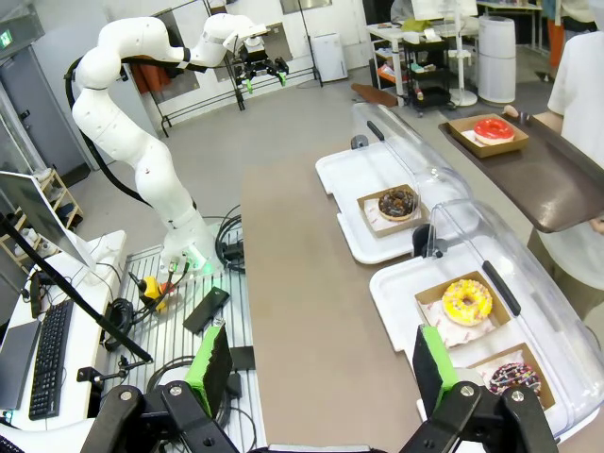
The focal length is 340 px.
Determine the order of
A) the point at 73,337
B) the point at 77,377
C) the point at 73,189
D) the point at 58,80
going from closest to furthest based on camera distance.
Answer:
the point at 77,377, the point at 73,337, the point at 58,80, the point at 73,189

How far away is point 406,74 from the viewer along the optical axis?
2.965 metres

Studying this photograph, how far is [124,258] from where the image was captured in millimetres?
1151

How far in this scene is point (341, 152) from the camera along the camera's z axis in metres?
1.031

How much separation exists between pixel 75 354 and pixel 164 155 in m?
0.649

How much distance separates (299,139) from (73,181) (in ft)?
10.805

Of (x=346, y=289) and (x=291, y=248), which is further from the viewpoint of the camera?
(x=291, y=248)

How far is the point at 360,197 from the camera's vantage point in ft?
2.810

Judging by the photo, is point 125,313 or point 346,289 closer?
point 346,289

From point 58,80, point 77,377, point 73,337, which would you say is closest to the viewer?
point 77,377

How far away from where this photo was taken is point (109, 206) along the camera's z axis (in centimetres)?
312.3

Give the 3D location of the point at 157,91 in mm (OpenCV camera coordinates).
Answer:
(-1793, -1767, 3704)

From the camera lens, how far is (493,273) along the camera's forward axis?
0.414 m

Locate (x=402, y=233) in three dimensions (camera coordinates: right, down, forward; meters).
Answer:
(0.225, -0.002, 0.750)

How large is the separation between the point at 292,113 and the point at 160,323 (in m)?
3.060

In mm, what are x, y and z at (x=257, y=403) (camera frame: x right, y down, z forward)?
(-103, 381, 704)

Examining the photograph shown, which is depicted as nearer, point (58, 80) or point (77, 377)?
point (77, 377)

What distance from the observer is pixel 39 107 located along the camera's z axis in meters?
3.400

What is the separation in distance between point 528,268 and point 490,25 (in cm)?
291.5

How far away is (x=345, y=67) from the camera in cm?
402.1

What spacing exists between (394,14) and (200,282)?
146.96 inches

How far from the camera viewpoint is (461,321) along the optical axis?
554 millimetres
